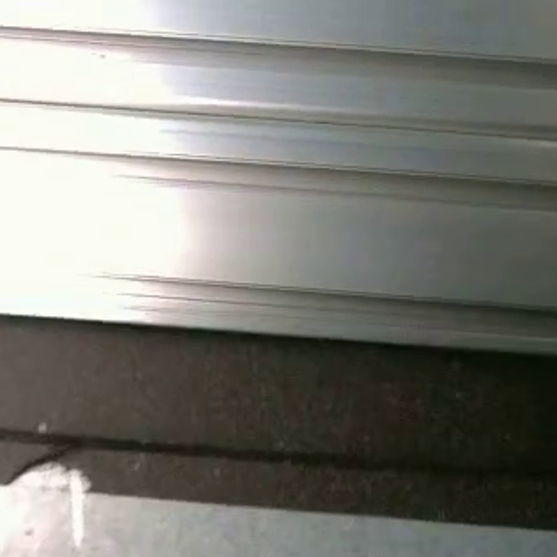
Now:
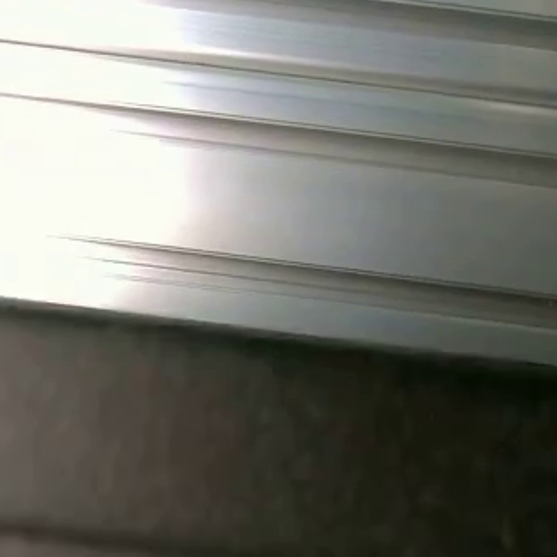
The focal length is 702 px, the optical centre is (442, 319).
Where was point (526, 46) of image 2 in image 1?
out of view
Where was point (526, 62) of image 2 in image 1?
out of view
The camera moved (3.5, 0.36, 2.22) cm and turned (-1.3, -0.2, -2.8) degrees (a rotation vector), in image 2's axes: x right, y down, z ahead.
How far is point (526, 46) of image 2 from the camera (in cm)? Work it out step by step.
Same point in image 1: out of view, so can't triangulate
Estimated depth ≈ 19.9 cm
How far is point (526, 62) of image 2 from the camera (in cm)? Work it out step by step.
Same point in image 1: out of view, so can't triangulate
Estimated depth ≈ 19.9 cm
